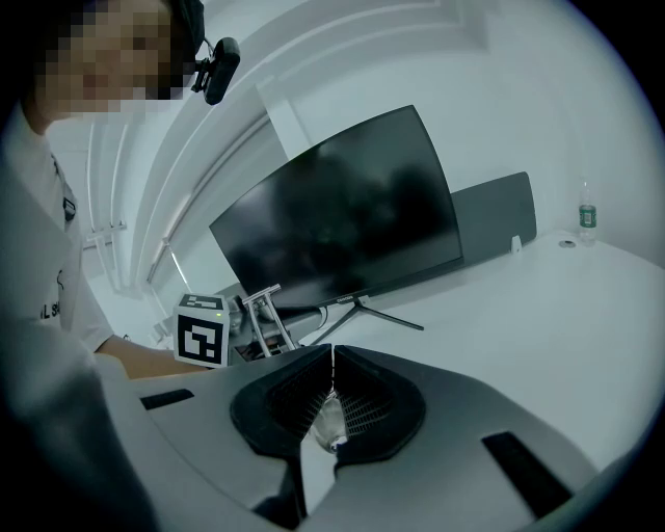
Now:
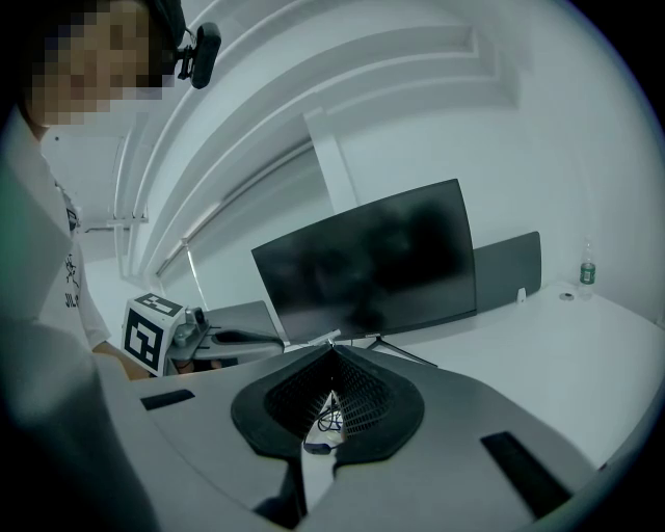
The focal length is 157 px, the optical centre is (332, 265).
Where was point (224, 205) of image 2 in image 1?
[195, 195]
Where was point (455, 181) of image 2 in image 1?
[411, 108]
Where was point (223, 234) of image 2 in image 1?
[199, 225]
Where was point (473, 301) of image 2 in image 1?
[458, 249]
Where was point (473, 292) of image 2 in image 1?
[457, 239]
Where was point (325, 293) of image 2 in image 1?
[286, 258]
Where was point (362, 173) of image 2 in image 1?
[319, 130]
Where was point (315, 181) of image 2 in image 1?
[278, 151]
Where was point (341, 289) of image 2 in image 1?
[301, 250]
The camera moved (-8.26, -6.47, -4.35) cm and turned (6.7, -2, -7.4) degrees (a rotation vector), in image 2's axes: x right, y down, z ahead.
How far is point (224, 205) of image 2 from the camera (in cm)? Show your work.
In image 1: (195, 195)
Lens distortion: too large to triangulate
Estimated depth ≈ 100.9 cm
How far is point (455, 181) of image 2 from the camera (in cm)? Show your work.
In image 1: (411, 108)
Lens distortion: too large to triangulate
Estimated depth ≈ 28.4 cm
